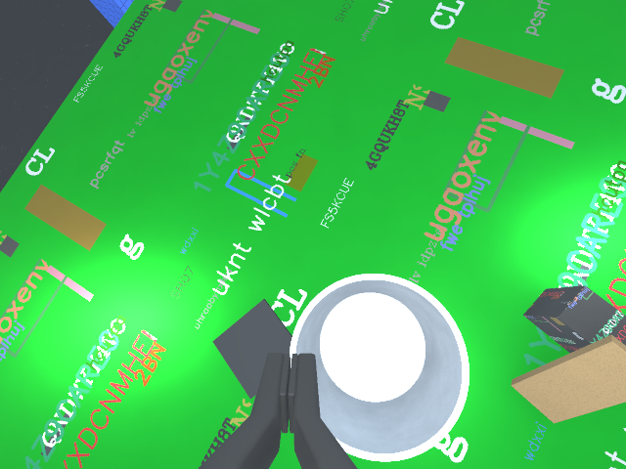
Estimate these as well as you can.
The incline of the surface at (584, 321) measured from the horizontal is 0 deg.
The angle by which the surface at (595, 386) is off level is 46 deg.
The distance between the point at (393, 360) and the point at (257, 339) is 5 in.
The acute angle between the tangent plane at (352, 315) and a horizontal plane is 0 deg.
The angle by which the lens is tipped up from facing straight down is 15 deg.
